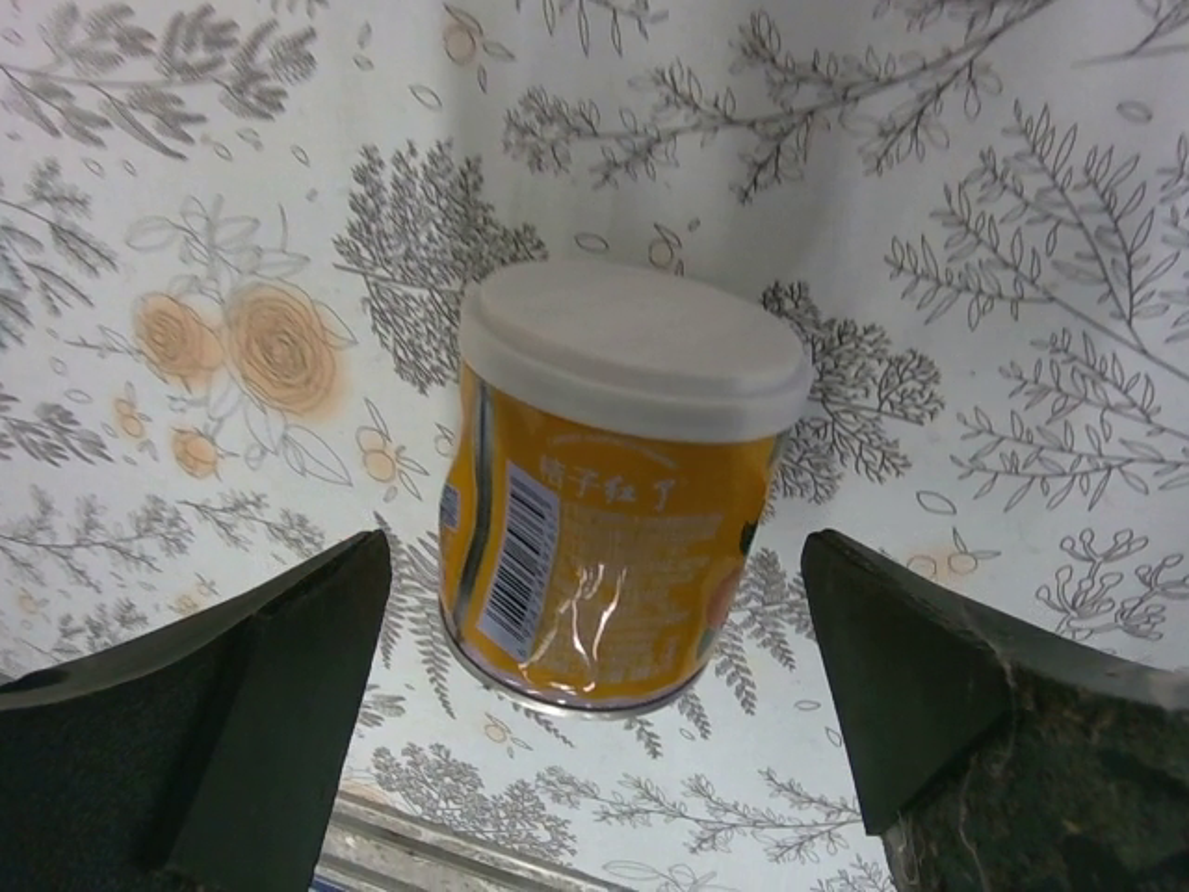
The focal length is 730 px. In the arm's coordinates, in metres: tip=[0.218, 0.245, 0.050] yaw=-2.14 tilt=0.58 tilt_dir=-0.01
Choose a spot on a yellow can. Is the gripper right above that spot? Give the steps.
Yellow can: at (634, 398)
Where the gripper would land: (597, 545)
Error right in the image ≈ 0.015 m
Error up in the image ≈ 0.040 m
Image right, in the arm's axes = (cos(yaw), sin(yaw)) = (cos(-2.14), sin(-2.14)) = (-0.539, -0.842)
Image up, in the arm's axes = (-sin(yaw), cos(yaw)) = (0.842, -0.539)
Move = error right × image right + error up × image up = 0.015 × (-0.539, -0.842) + 0.040 × (0.842, -0.539) = (0.026, -0.034) m
Target = tip + move = (0.218, 0.245) + (0.026, -0.034) = (0.244, 0.211) m
Distance to move = √(0.026² + (-0.034)²) = 0.043 m
Lined up (within 0.02 m)? 0.043 ≥ 0.02, so no
